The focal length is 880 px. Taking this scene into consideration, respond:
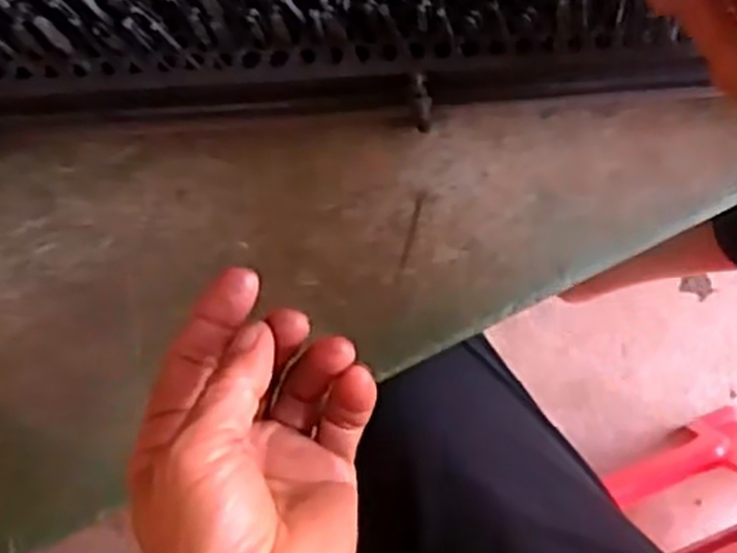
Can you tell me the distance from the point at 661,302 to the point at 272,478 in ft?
2.406

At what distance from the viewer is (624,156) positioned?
1.416ft

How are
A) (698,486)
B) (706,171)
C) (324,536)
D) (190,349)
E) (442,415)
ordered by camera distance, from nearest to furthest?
(324,536)
(190,349)
(706,171)
(442,415)
(698,486)

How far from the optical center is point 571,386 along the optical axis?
0.981 meters

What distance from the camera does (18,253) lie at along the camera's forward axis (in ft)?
1.526

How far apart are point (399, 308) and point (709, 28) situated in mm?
195

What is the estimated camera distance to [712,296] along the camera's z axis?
0.978m

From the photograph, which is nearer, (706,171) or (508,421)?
(706,171)

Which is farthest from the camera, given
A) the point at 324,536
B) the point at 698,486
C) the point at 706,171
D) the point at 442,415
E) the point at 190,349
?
the point at 698,486

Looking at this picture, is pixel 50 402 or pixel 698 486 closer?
pixel 50 402

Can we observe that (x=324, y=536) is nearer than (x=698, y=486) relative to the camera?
Yes

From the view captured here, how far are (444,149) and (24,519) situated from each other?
0.836ft

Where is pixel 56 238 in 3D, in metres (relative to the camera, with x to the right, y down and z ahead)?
(-0.146, -0.019, 0.466)

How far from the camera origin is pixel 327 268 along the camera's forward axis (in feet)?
1.439

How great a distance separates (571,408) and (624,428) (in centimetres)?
6.5

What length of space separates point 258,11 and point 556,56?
13.2 cm

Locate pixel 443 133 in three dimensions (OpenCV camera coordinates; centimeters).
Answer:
(4.0, -7.4, 44.9)

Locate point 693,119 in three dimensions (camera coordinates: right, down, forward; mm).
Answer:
(165, -80, 424)

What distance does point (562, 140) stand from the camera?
0.438m

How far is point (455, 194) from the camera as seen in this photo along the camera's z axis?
0.442m

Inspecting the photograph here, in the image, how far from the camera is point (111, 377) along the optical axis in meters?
0.450

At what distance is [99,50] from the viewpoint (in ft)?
1.345

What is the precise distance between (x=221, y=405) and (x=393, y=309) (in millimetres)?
142
